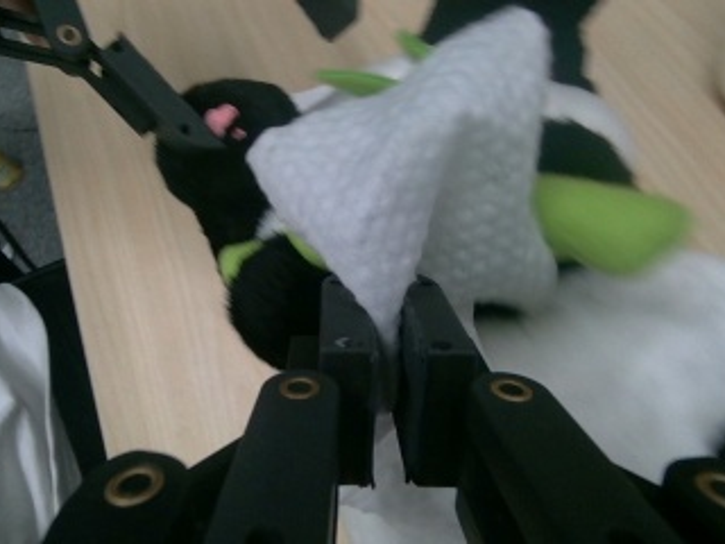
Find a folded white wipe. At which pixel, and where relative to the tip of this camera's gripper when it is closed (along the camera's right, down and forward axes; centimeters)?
[424,193], offset (1.0, -2.0, -2.6)

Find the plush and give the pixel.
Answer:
(637, 329)

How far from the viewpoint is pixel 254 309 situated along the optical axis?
0.122 meters

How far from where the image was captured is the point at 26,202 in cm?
105.8

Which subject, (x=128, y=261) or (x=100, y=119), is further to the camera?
(x=100, y=119)

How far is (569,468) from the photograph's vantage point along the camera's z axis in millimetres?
55

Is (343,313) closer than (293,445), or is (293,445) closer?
(293,445)

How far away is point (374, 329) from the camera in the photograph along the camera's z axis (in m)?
0.088

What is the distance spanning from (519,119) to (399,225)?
30 mm

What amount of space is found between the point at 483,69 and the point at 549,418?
5.9cm

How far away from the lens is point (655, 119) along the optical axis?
0.865 feet

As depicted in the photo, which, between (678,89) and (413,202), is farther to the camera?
(678,89)

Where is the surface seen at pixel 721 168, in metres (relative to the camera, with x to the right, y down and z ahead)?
(0.173, -0.050, 0.250)

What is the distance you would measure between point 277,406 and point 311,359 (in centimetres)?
1.9

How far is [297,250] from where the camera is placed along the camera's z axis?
11.8cm

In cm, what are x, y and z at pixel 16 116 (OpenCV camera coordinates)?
(-86.5, -38.9, 116.1)

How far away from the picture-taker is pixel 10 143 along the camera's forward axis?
1.129m

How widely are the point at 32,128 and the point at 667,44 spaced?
4.321ft

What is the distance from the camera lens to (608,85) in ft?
0.900
